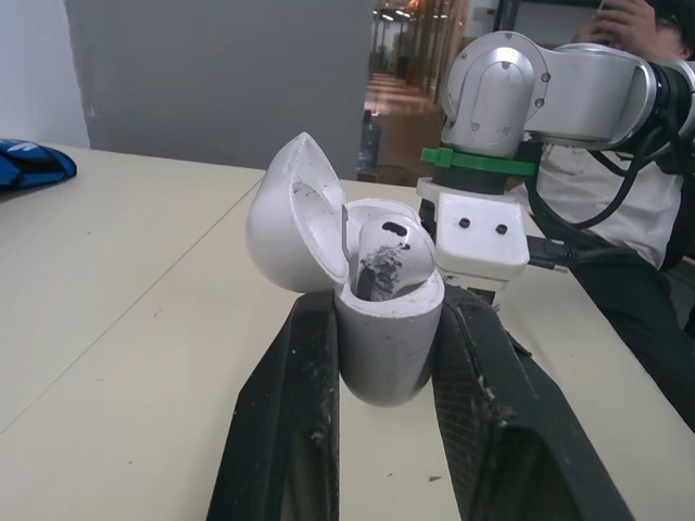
Question: The earbud case seen at (382, 327) — depth?
A: 73 mm B: 38 mm C: 10 mm D: 20 mm
Answer: A

Question: What depth does the camera see the spot at (572, 312) at?
A: 361 mm B: 189 mm C: 690 mm D: 99 mm
Answer: A

Question: I'm trying to tell which is farther from the camera, the spot at (111, 447) or the spot at (548, 378).
A: the spot at (548, 378) B: the spot at (111, 447)
Answer: B

Question: Give me the range from the camera to the spot at (550, 139).
A: 932 mm B: 254 mm C: 486 mm
Answer: B

Question: Next: the spot at (657, 217) or the spot at (464, 325), which is closer to the camera?
A: the spot at (464, 325) B: the spot at (657, 217)
Answer: A

Question: If I'm looking through this camera, how far away is the spot at (48, 402)?
A: 643 mm B: 458 mm C: 327 mm D: 233 mm
Answer: D

Question: Not the pixel distance, the real one: how far is the spot at (548, 378) from the earbud case seen at (382, 327)?
A: 14 mm B: 27 mm
Answer: B

